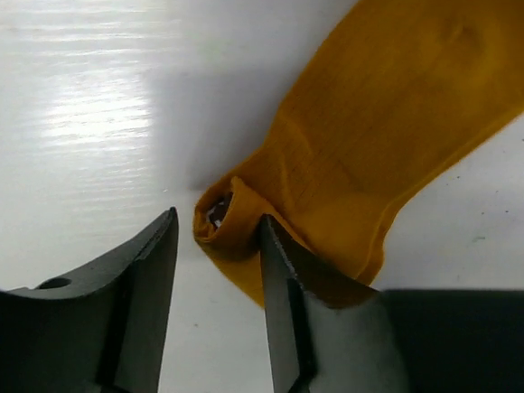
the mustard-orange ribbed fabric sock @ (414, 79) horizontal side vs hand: Right.
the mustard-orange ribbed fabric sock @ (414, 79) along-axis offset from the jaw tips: 0.041 meters.
